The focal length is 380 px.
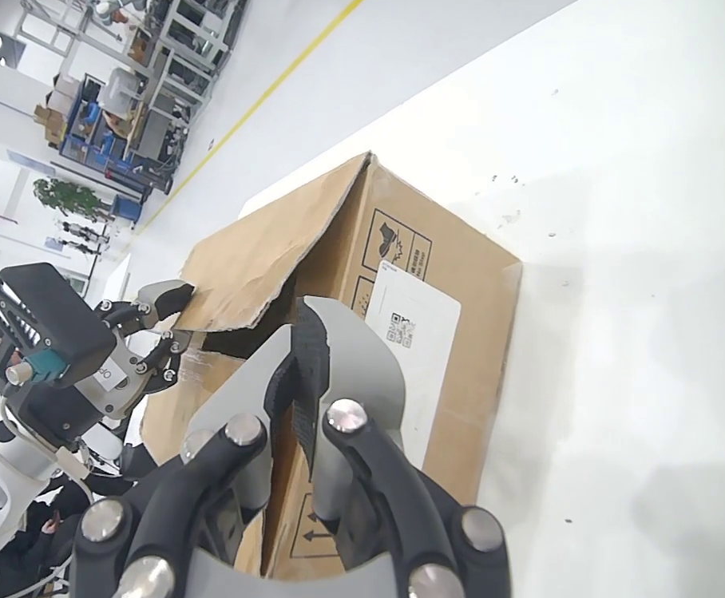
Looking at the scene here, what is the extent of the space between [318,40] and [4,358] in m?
2.85

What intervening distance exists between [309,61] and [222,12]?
9.799ft

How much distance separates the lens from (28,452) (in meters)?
0.21

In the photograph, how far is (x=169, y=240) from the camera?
402.7 cm

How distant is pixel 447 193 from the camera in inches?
15.41

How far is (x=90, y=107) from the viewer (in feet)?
14.00

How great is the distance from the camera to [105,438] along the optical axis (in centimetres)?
193.5

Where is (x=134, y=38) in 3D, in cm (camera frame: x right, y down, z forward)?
(-261.1, -303.2, 411.5)

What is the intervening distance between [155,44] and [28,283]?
542.5 cm

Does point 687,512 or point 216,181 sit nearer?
point 687,512

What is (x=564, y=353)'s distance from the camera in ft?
0.87

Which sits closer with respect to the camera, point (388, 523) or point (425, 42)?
point (388, 523)

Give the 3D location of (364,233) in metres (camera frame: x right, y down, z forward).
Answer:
(0.000, -0.033, 0.199)

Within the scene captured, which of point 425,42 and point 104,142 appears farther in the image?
point 104,142

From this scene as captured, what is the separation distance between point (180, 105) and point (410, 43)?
4.10 meters

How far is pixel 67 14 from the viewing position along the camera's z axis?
4056 mm

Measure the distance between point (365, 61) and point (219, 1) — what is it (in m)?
3.79

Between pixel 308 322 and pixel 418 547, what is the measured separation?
6.8 cm

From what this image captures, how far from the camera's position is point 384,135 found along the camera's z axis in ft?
1.65

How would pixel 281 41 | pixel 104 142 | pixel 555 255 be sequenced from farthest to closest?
pixel 104 142 → pixel 281 41 → pixel 555 255

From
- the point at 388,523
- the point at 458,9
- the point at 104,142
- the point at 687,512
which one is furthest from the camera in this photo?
the point at 104,142

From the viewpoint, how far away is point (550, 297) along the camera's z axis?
286 millimetres

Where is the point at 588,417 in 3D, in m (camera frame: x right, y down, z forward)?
(0.135, 0.072, 0.241)
